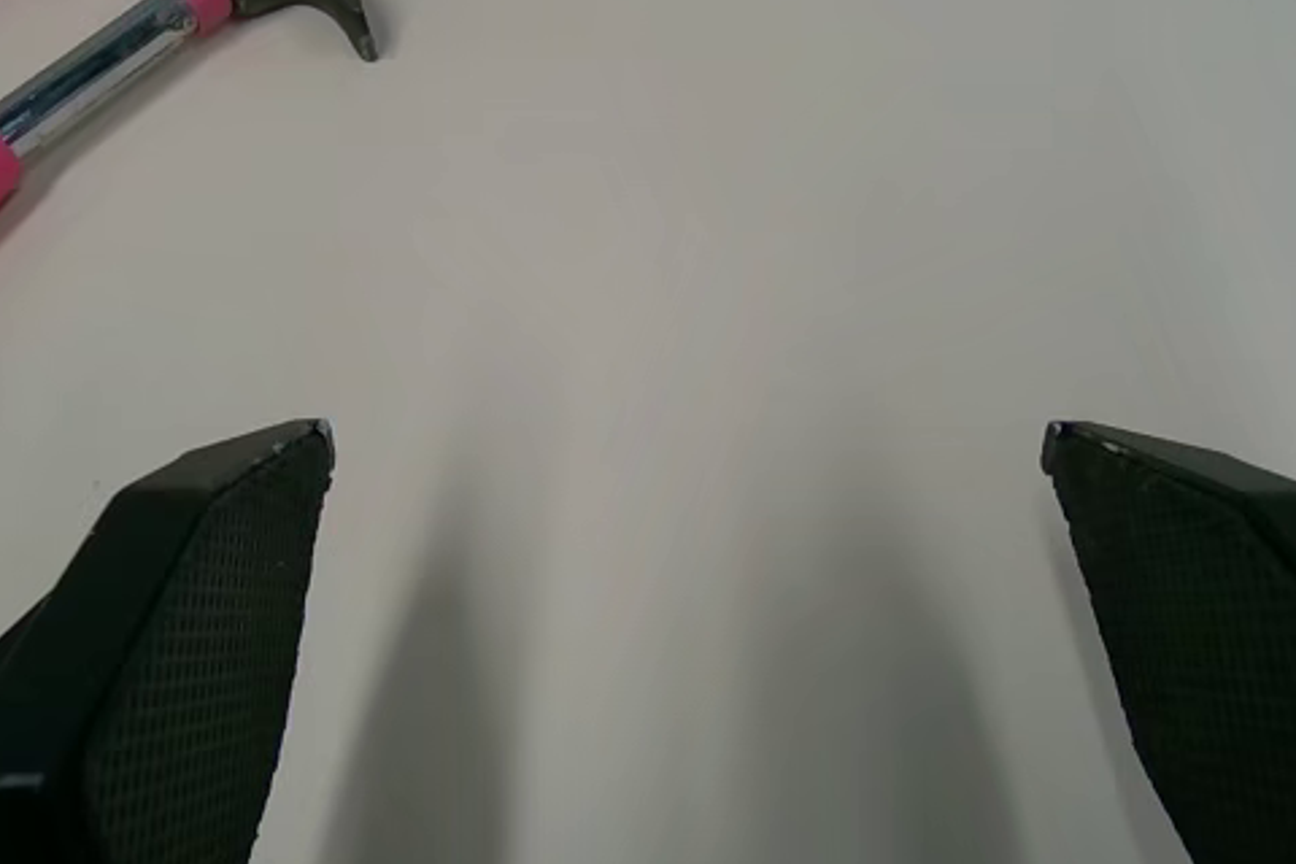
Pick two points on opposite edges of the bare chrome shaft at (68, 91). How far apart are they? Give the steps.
True span ≈ 4.1 cm
Edge pixels: (2, 138), (189, 5)
Span in the image = √((189 - 2)² + (138 - 5)²) = 229 px
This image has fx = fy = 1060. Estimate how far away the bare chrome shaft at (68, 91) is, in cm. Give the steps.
Distance = focal length × true span / span in the image = 1060 × 4.1 / 229 = 19.0 cm
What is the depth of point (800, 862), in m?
0.10
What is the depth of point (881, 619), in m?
0.12
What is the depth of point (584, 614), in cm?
12.1
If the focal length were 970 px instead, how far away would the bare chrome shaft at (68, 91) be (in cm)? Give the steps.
Distance = focal length × true span / span in the image = 970 × 4.1 / 229 = 17.4 cm
